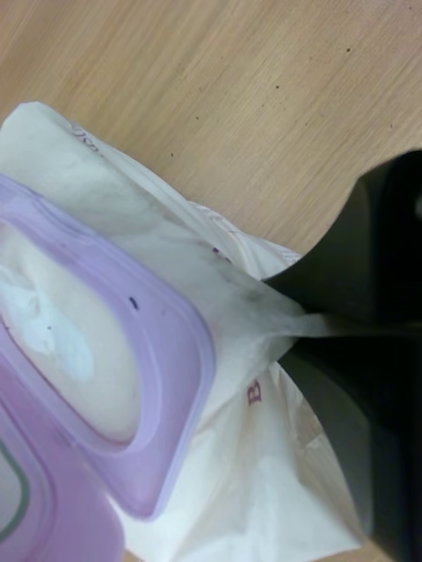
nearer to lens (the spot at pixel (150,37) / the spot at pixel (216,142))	The spot at pixel (216,142).
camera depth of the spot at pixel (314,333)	99 millimetres.
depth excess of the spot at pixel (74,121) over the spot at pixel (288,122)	62 millimetres.
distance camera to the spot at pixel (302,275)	94 millimetres.
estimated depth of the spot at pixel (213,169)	171 millimetres.
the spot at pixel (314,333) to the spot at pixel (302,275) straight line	18 millimetres.
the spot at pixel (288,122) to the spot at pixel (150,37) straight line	113 millimetres.
